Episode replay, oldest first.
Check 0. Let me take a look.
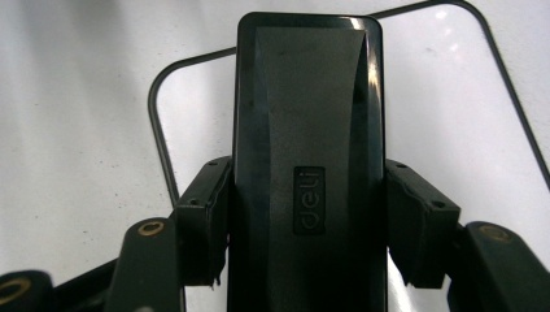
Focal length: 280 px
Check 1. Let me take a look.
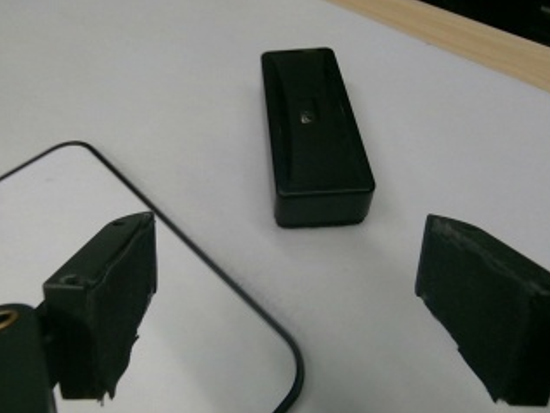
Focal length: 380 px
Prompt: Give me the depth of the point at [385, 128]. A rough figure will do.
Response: 250 mm

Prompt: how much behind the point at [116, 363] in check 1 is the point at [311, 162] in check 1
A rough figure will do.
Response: 124 mm

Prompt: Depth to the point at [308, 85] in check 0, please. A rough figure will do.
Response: 79 mm

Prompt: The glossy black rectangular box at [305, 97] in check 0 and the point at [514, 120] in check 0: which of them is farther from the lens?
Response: the point at [514, 120] in check 0

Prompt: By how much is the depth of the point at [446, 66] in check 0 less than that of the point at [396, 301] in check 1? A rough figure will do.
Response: 50 mm

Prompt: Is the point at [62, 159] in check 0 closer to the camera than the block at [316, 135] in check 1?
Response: yes

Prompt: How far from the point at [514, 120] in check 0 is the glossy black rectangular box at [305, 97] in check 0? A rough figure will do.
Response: 116 mm

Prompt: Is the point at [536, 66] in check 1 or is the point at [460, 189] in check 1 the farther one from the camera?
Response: the point at [536, 66] in check 1

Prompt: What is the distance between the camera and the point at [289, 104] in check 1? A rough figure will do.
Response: 220 mm

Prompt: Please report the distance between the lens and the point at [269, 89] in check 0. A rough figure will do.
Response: 79 mm

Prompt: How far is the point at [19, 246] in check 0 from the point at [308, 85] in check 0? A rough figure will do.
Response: 129 mm

